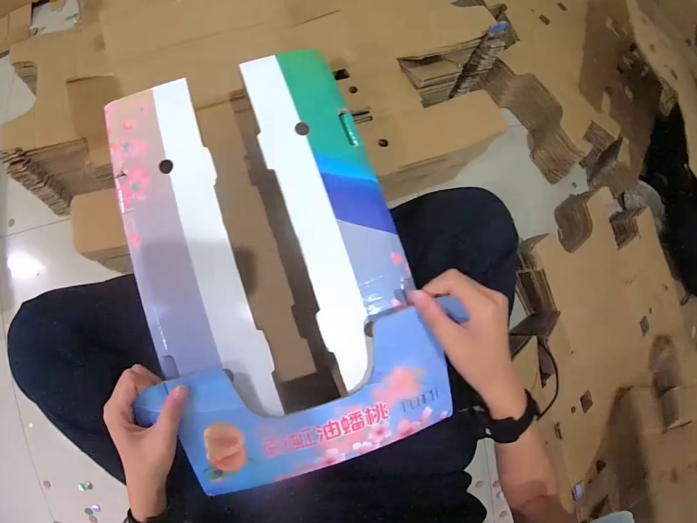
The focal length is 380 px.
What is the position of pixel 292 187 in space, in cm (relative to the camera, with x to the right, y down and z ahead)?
(-5.1, -6.7, 33.6)

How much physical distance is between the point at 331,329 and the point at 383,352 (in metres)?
0.05

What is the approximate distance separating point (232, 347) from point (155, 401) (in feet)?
0.27

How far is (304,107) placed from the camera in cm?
34.7

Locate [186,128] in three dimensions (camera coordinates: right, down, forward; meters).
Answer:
(-0.152, -0.125, 0.317)

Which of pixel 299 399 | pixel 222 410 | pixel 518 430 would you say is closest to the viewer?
pixel 222 410

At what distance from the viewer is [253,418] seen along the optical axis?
0.30 metres

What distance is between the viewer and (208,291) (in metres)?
0.31

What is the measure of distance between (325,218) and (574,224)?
1.999 feet

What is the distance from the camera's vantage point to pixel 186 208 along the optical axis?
31.2cm

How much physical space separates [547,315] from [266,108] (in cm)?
55.4

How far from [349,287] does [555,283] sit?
0.46 m

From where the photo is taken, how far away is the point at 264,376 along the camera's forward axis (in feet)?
1.02

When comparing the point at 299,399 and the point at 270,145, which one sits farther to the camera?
the point at 299,399

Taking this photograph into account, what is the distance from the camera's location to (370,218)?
0.35 meters

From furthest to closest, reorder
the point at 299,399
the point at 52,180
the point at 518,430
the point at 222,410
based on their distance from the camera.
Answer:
the point at 52,180 > the point at 299,399 > the point at 518,430 > the point at 222,410

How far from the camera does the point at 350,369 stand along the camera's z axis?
13.18 inches

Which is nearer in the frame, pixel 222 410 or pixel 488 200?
pixel 222 410

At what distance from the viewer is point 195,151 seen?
31.8 centimetres

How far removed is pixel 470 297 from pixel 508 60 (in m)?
0.72

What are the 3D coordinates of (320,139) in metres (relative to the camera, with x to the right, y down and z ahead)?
(-0.025, -0.116, 0.348)

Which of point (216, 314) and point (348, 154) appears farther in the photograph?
point (348, 154)

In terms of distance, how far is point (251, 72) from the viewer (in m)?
0.34
